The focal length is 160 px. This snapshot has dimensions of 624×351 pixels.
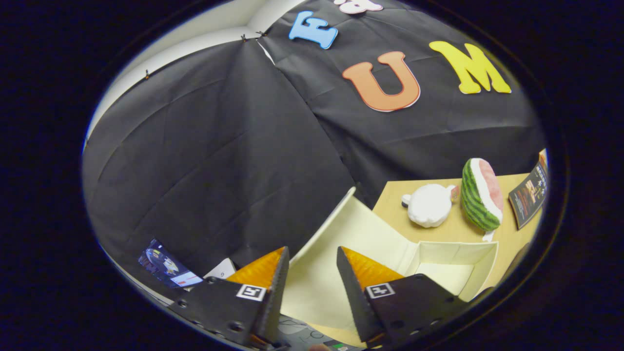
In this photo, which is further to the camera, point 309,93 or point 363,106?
point 309,93

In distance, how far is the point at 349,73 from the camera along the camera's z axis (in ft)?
1.901

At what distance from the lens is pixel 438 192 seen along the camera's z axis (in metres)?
0.372

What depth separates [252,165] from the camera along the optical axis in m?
0.699

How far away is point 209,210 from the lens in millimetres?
613

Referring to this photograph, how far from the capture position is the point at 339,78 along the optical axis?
62.8cm

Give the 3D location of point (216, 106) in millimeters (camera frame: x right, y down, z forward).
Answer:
(-495, -405, 575)

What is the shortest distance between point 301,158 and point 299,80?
1.789 ft

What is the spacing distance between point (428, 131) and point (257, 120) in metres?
0.805

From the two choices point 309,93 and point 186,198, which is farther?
point 309,93

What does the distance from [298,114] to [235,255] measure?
0.947 m

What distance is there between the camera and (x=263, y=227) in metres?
0.742

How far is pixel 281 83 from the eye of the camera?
2.327 ft

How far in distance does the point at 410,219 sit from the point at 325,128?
0.705m

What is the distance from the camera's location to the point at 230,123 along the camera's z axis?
627 millimetres

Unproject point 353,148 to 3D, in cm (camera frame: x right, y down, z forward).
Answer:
(20.5, -19.1, 85.3)

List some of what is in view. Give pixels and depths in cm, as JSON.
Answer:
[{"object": "table", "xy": [390, 195], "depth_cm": 67.0}]
